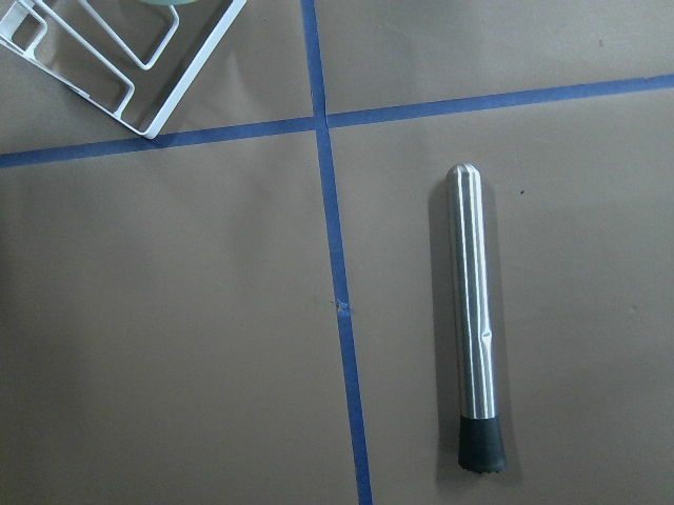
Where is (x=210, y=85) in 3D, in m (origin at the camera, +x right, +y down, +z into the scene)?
(-0.091, -0.122, 0.352)

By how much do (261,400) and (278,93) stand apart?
0.724 feet

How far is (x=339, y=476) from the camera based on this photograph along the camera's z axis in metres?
0.351

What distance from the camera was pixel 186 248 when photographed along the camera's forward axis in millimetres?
352

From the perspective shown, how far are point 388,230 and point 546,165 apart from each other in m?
0.122

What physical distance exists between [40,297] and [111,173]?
0.339 ft

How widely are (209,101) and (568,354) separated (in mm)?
314

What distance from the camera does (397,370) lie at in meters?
0.350

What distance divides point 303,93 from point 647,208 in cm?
25.8

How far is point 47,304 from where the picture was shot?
35.3cm

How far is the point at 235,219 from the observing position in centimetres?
35.2

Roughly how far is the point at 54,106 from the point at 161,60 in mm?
85

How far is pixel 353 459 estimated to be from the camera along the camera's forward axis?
1.150ft

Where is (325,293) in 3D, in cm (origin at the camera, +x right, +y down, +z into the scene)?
(-0.8, 2.7, 35.1)

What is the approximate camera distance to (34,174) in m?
0.353

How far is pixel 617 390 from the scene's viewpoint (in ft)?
1.142

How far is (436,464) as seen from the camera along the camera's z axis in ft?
1.147

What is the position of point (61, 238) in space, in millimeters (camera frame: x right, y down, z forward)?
(-199, -12, 353)
